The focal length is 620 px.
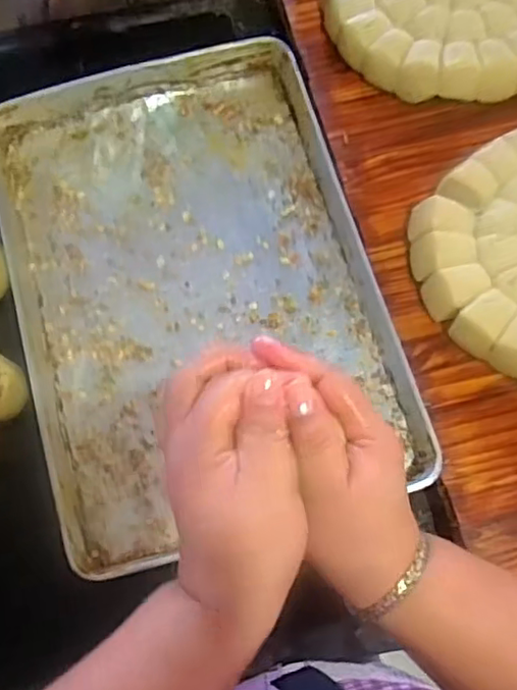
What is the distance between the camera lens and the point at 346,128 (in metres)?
0.834

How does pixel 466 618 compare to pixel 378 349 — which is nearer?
pixel 466 618

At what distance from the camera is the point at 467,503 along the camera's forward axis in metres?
0.642

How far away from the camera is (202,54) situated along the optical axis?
84.5cm

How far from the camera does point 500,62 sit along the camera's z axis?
2.700ft

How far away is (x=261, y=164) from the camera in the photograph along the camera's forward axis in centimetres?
83.3

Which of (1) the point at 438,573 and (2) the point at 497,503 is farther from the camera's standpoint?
(2) the point at 497,503

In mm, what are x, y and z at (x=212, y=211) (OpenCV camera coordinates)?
(-59, -169, 816)

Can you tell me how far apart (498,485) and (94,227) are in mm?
571

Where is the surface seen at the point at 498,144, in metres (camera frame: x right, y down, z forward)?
(0.285, -0.236, 0.773)

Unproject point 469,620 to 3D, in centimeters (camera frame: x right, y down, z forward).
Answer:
(10.4, 13.6, 29.8)

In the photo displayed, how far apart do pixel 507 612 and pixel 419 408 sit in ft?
1.271

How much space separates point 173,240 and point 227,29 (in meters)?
0.387

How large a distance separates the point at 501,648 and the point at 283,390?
0.163 m

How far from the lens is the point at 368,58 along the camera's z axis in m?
0.825

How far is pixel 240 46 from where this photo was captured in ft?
2.827

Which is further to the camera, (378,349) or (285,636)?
(378,349)

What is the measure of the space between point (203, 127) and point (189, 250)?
175 mm

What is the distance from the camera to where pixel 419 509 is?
0.698 metres

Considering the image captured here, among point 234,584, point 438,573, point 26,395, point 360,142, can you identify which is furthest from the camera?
point 360,142

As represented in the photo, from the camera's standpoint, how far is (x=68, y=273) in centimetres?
78.0

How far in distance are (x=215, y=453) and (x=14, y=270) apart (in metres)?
0.539

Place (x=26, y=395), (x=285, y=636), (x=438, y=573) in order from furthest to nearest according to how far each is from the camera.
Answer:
(x=26, y=395)
(x=285, y=636)
(x=438, y=573)
